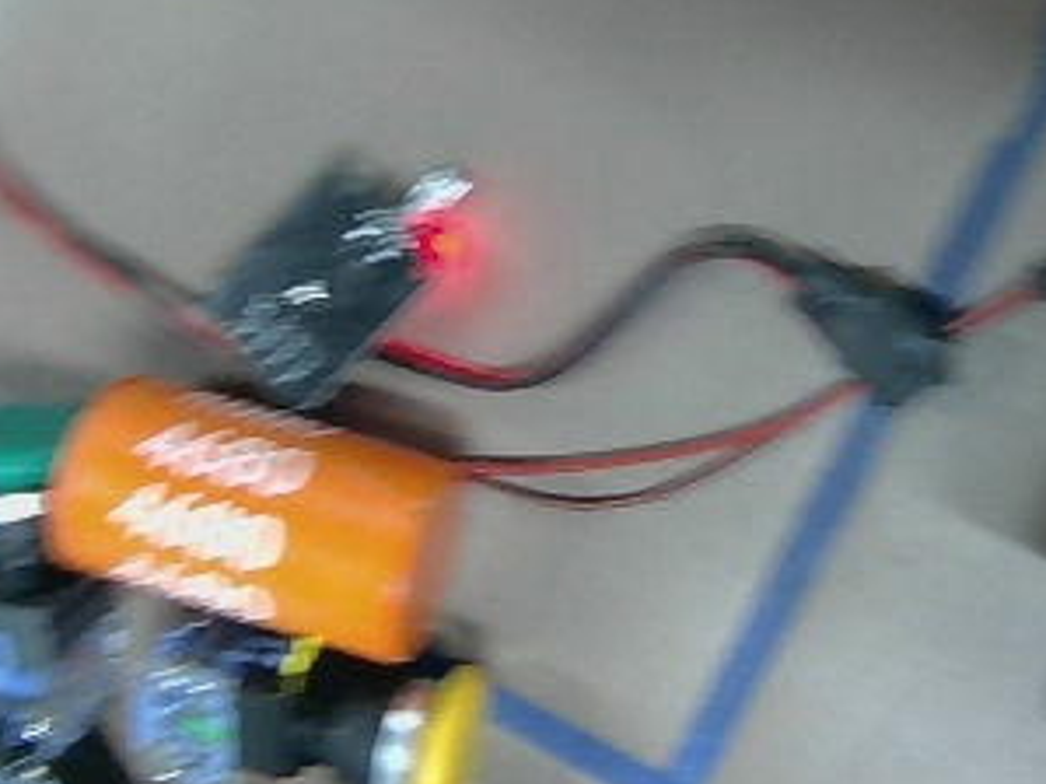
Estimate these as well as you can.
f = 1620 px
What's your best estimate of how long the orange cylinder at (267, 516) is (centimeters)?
9.0 centimeters

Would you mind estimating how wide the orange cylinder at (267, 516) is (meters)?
0.045 meters

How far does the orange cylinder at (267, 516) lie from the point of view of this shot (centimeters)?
34.7 centimeters

